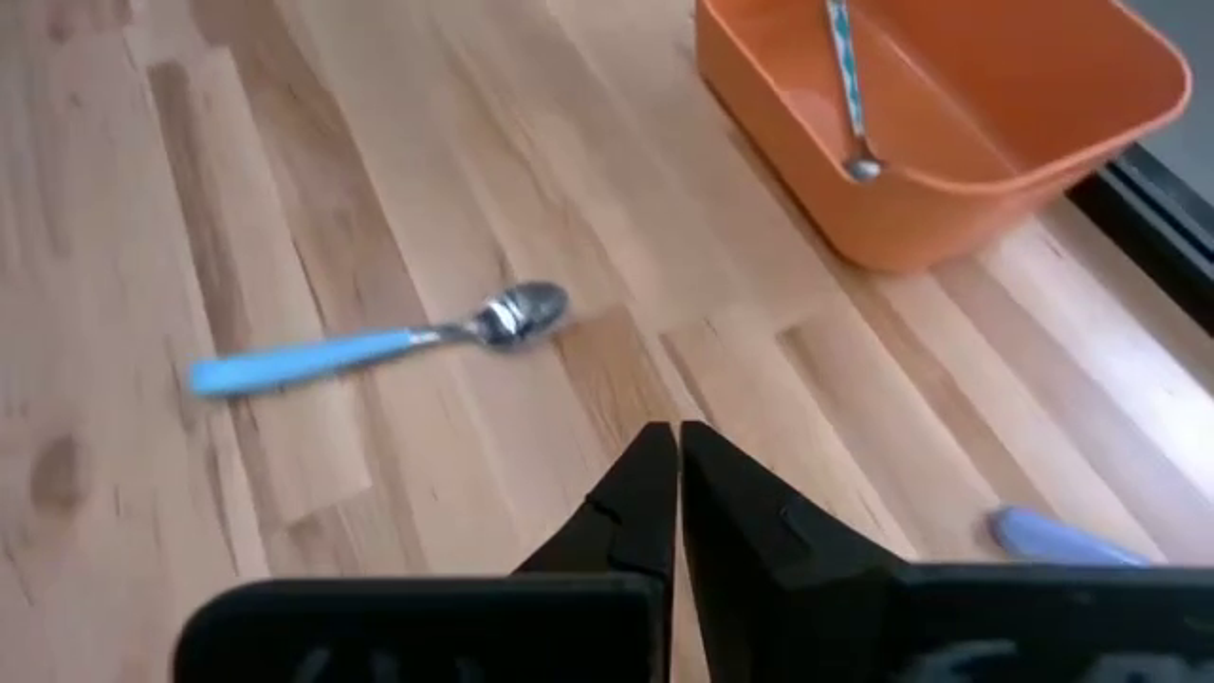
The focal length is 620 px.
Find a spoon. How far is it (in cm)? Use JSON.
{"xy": [520, 313], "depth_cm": 26.7}
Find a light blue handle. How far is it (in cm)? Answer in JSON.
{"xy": [247, 372], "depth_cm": 25.2}
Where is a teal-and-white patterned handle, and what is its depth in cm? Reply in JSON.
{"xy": [854, 92], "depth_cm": 33.9}
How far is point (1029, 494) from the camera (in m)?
0.251
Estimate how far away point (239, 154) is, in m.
0.313
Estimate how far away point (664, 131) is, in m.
0.330
